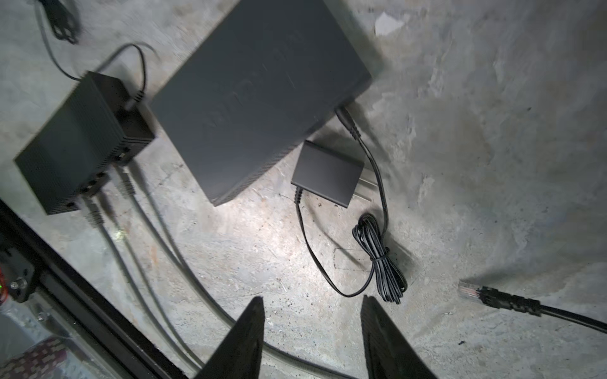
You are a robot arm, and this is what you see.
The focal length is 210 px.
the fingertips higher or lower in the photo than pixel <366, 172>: lower
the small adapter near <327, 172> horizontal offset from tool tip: 0.014 meters right
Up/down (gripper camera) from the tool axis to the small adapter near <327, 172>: up
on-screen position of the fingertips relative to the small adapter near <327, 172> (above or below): below
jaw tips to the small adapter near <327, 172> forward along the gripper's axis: 0.087 meters
